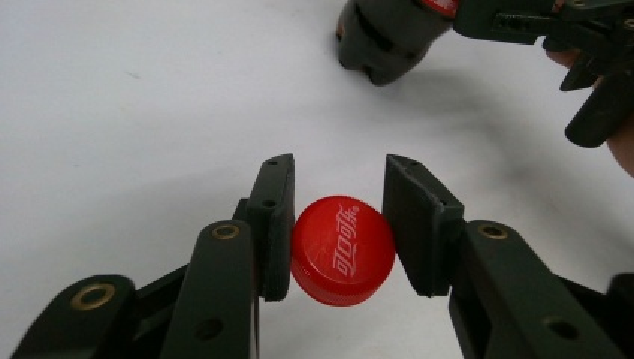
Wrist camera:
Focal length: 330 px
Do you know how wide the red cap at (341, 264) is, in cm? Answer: Around 2.9 centimeters across.
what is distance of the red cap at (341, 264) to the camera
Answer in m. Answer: The camera is 0.086 meters from the red cap at (341, 264).
